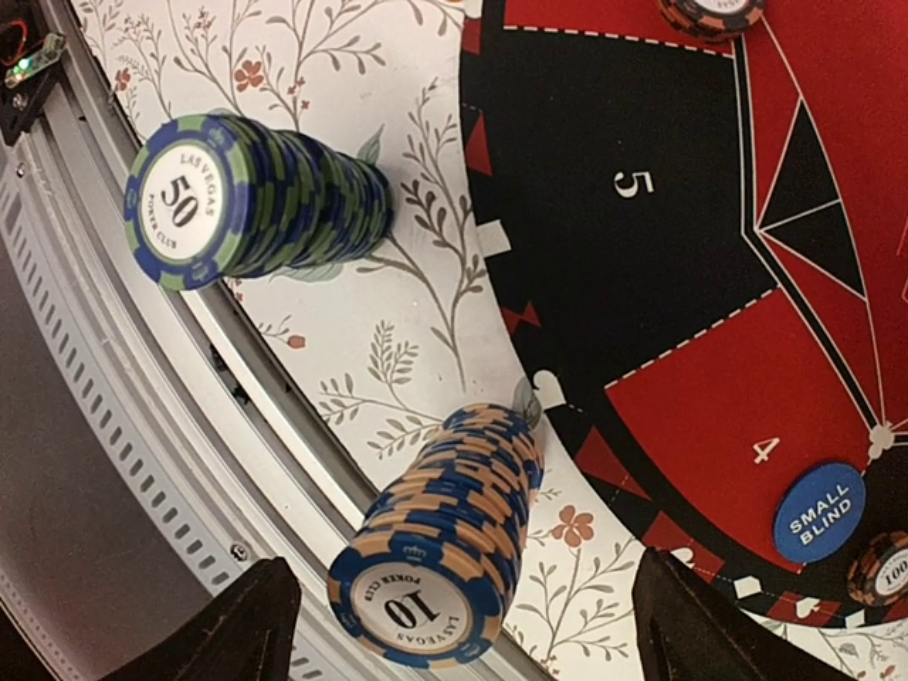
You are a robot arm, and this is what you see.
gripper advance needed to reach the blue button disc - 4 centimetres
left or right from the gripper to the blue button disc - right
